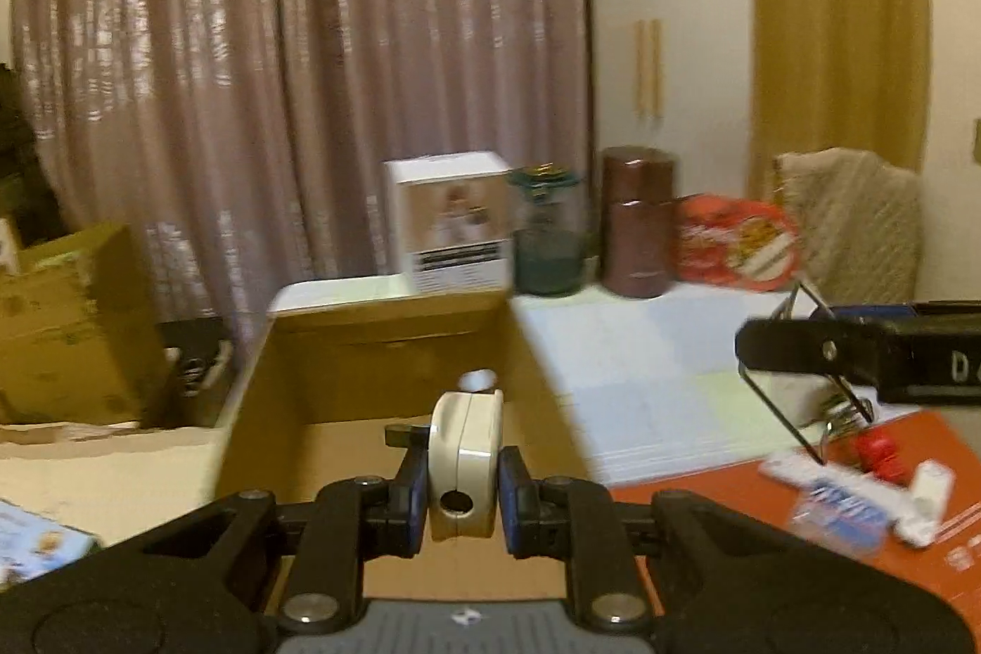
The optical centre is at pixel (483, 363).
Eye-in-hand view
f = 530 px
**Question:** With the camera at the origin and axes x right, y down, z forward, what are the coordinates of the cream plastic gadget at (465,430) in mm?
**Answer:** (0, 26, 134)

